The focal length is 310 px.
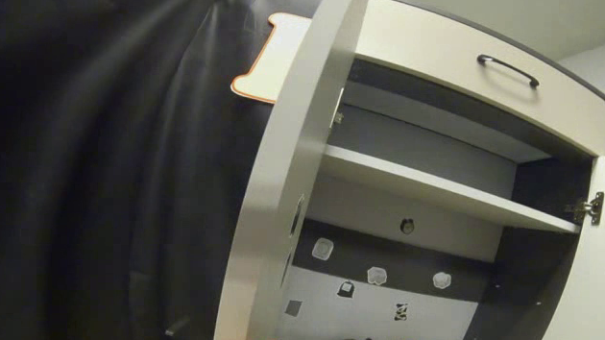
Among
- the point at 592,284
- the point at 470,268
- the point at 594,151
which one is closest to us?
the point at 592,284

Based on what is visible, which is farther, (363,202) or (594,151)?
(363,202)

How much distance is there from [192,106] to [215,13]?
0.357m

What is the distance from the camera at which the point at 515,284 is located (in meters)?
0.481

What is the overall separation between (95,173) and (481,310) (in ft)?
3.004

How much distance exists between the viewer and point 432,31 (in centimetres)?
40.7

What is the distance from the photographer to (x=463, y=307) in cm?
59.0

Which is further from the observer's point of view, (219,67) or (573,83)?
(219,67)

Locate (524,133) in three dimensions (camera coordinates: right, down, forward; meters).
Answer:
(0.373, -0.087, 0.424)

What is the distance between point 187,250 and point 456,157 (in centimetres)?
67.6

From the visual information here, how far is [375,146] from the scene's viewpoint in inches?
26.06

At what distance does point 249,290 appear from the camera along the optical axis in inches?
4.49

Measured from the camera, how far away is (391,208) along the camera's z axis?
0.637 m

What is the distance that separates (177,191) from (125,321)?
0.378 m

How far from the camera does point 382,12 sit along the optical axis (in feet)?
1.367

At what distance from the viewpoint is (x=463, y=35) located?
0.404 meters

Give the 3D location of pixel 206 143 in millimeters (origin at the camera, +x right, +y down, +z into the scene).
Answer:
(-231, -77, 719)

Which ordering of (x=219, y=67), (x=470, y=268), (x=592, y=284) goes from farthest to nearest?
(x=219, y=67) > (x=470, y=268) > (x=592, y=284)

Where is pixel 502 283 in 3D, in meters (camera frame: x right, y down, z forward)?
(0.438, 0.274, 0.527)

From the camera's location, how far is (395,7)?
418 millimetres

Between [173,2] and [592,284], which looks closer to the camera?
[592,284]

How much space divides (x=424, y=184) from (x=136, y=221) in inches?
23.81

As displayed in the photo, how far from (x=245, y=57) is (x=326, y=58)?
721 mm
